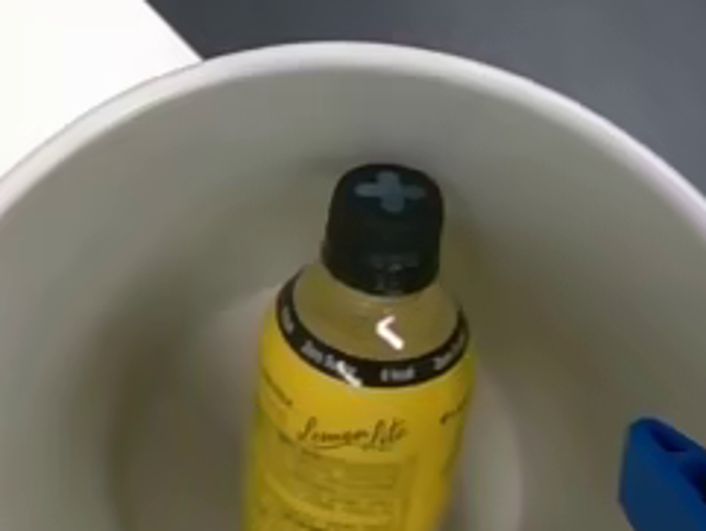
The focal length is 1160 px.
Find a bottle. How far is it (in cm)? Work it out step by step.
Position in the image: (358, 488)
Edges: (250, 434), (457, 459)
Span in pixels = √((457 − 250)² + (459 − 434)²) = 209 px
Real span ≈ 6.0 cm
Depth = focal length × real span ÷ span in pixels = 1160 × 6.0 ÷ 209 = 33.3 cm
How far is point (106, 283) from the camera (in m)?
0.348
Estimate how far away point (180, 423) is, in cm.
46.3
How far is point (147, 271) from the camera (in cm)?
37.2
